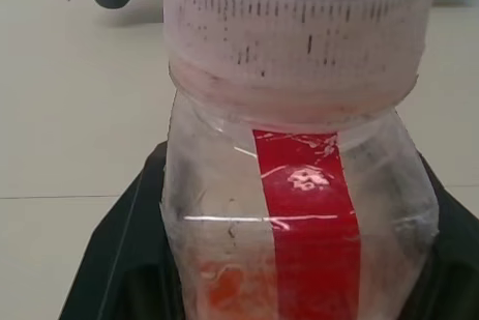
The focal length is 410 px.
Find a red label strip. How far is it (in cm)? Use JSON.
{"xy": [305, 188], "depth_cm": 5.9}
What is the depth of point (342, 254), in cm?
5.7
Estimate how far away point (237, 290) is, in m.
0.06
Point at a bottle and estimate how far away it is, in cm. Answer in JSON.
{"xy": [257, 239], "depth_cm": 5.7}
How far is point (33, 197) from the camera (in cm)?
22.9
